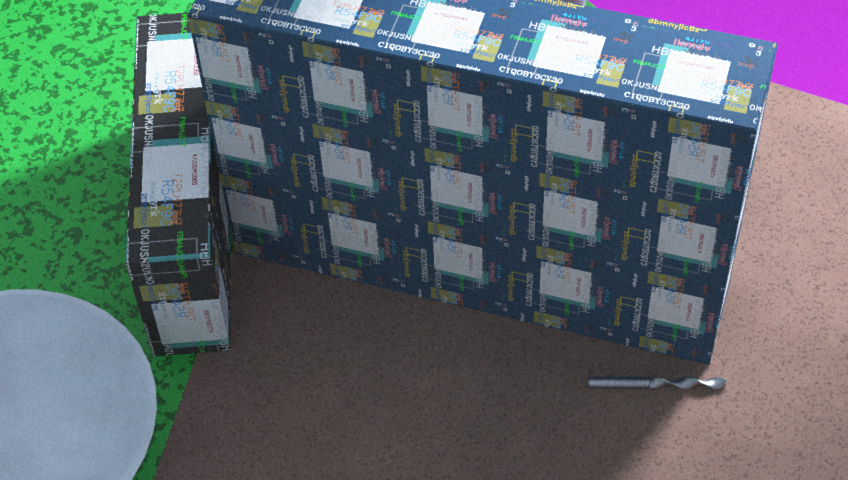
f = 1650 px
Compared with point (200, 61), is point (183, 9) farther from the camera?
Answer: yes
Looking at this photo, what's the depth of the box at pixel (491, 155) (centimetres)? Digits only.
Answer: 79.2
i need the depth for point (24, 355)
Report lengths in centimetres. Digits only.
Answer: 87.2
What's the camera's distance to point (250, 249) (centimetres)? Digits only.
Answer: 92.0
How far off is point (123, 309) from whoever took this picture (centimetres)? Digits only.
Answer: 90.7
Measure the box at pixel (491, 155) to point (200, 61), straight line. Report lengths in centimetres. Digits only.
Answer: 14.9
